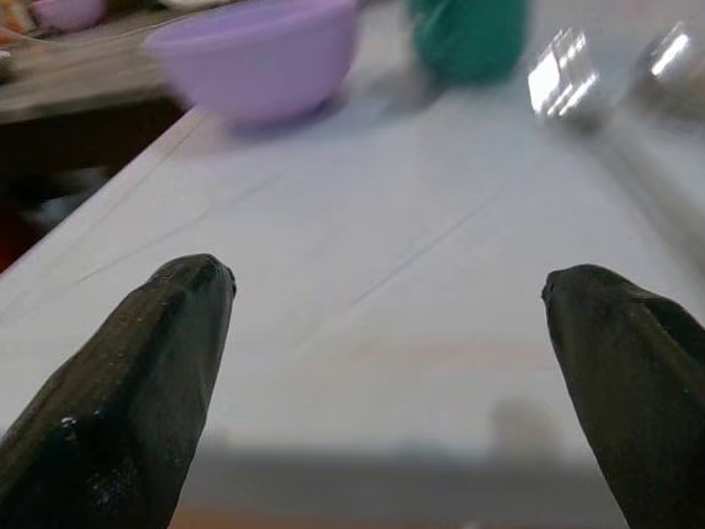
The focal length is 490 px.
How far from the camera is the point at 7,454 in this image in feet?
0.179

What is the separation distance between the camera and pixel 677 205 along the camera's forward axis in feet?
0.572

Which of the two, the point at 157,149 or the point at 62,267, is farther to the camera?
the point at 157,149

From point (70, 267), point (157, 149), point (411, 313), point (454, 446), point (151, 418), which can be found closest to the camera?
point (151, 418)

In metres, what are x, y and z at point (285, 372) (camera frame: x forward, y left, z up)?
(0.153, 0.021, -0.034)

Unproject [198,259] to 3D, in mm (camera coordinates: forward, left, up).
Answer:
(96, 30, 1)

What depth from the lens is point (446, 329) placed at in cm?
15.5

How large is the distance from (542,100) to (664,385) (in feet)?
0.755

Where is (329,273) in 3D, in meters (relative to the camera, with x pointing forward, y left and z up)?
(0.188, 0.009, -0.003)

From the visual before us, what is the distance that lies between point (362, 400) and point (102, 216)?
0.674 feet

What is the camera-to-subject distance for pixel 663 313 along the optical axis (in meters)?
0.074

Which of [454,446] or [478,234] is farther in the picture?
[478,234]

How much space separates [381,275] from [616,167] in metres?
0.109

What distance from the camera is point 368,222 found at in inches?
8.27

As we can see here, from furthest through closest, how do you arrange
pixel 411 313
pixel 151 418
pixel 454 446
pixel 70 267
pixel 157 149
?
1. pixel 157 149
2. pixel 70 267
3. pixel 411 313
4. pixel 454 446
5. pixel 151 418

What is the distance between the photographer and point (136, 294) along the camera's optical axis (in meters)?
0.081

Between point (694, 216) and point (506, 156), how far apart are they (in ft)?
0.270

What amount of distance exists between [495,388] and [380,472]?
39 mm

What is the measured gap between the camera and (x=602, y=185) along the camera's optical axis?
7.61 inches

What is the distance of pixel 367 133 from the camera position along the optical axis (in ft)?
0.931

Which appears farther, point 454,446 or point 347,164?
point 347,164

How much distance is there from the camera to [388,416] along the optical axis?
0.438 ft

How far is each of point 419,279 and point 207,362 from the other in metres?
0.102
